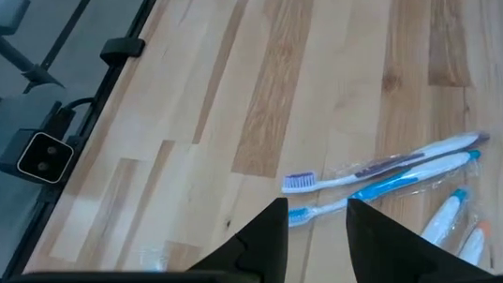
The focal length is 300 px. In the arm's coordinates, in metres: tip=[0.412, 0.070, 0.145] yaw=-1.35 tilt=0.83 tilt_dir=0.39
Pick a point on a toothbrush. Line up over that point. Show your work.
Toothbrush: pixel (302, 182)
Where the gripper would land: (335, 263)
Error right in the picture ≈ -0.024 m
Error up in the picture ≈ 0.066 m
Picture right, in the arm's axes = (cos(yaw), sin(yaw)) = (cos(-1.35), sin(-1.35)) = (0.219, -0.976)
Picture up, in the arm's axes = (-sin(yaw), cos(yaw)) = (0.976, 0.219)
Move = error right × picture right + error up × picture up = -0.024 × (0.219, -0.976) + 0.066 × (0.976, 0.219) = (0.059, 0.038) m
Target = tip + move = (0.412, 0.070) + (0.059, 0.038) = (0.471, 0.108) m
Distance to move = √(0.059² + 0.038²) = 0.070 m
Lined up to begin with (within 0.02 m)? 0.070 ≥ 0.02, so no
